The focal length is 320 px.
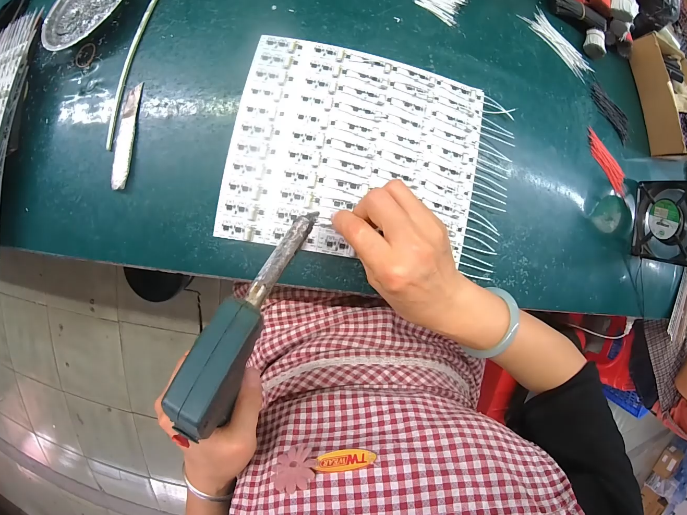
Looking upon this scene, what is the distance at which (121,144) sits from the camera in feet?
0.772

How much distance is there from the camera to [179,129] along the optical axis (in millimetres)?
249

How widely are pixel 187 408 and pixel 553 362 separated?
12.50 inches

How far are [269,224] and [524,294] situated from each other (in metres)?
0.283

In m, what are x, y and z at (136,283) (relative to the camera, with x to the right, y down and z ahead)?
(-0.543, 0.062, 0.716)

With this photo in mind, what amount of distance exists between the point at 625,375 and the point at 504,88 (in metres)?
1.157

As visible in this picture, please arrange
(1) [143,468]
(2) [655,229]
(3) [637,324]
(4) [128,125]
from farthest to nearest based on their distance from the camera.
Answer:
(1) [143,468]
(3) [637,324]
(2) [655,229]
(4) [128,125]

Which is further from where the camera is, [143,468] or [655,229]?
[143,468]

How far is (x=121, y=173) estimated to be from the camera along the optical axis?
0.236m

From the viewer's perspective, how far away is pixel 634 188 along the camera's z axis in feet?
1.130

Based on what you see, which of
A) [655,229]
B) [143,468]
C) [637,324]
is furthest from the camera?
[143,468]

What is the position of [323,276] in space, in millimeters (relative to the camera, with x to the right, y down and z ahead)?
(-18, 17, 289)

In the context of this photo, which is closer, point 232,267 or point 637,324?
point 232,267

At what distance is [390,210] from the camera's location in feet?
0.718

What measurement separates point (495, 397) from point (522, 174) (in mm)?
524

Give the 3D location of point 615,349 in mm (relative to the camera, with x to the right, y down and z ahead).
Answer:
(1421, 467, 1179)

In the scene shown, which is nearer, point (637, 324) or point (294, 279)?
point (294, 279)

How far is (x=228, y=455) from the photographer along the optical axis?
0.190 metres

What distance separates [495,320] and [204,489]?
30.6cm

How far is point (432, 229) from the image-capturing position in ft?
0.733

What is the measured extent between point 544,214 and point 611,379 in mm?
1059

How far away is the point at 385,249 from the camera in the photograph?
22.0 cm

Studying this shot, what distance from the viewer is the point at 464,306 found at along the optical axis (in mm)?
252
